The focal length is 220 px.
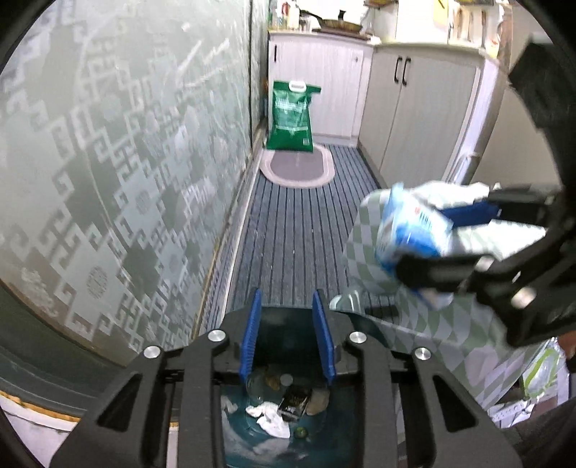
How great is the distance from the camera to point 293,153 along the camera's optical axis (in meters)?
1.177

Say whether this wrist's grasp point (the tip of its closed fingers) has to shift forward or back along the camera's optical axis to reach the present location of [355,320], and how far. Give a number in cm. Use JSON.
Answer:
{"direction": "forward", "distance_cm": 14.7}

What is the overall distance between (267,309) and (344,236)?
550mm

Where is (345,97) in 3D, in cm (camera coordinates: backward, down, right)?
(-107.2, -83.2, 34.9)

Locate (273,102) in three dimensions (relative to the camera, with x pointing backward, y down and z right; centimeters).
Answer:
(-105.5, -75.3, -6.7)

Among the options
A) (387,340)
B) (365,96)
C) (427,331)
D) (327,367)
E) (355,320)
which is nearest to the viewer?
(327,367)

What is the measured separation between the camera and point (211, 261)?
1.606 ft

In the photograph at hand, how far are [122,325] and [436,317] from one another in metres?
0.331

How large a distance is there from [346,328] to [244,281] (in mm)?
565

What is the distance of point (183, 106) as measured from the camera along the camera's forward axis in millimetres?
266

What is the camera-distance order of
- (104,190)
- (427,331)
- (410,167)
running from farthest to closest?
(410,167), (427,331), (104,190)

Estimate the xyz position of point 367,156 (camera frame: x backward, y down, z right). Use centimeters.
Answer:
(-112.5, -46.6, 46.1)

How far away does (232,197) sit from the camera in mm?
658

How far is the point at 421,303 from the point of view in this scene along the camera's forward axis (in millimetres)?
222

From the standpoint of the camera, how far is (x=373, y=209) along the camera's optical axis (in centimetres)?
29.5

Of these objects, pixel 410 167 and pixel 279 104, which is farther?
pixel 279 104

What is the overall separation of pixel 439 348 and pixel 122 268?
1.015 ft

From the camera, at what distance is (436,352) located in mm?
142

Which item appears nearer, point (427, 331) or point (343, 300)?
point (427, 331)

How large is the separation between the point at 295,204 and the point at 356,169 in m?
0.484

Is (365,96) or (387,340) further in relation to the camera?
(365,96)

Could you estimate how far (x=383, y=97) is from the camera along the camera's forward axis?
2.736 feet

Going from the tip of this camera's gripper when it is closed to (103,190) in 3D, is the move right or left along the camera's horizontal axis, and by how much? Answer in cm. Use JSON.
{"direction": "left", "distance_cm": 16.3}

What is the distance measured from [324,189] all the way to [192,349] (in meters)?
0.953

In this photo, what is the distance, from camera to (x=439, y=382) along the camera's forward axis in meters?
0.049

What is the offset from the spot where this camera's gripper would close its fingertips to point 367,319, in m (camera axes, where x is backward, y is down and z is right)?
(-0.136, 0.073, 0.109)

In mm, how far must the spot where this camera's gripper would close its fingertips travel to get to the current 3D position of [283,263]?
548
